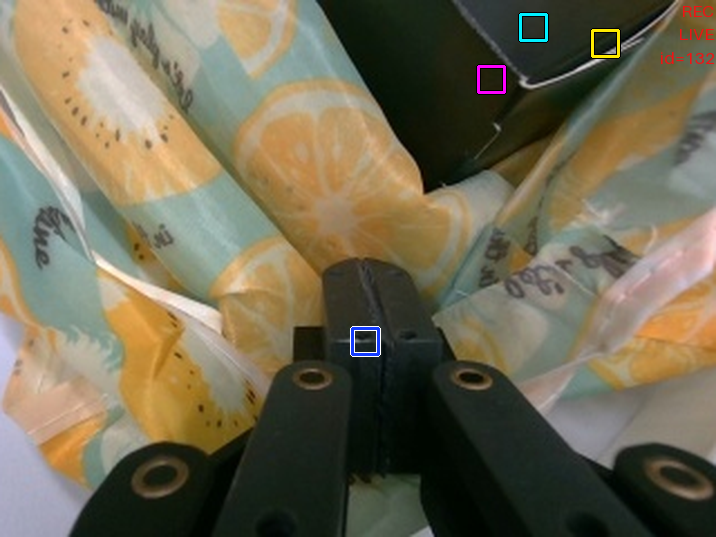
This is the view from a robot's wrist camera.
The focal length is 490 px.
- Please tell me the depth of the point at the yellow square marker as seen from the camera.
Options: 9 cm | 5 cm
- 9 cm
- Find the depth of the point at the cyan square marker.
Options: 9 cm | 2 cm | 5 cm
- 9 cm
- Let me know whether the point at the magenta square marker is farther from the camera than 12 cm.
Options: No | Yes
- No
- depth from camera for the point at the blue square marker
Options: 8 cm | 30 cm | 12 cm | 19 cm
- 8 cm
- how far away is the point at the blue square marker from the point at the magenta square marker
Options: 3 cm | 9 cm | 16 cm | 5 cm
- 5 cm
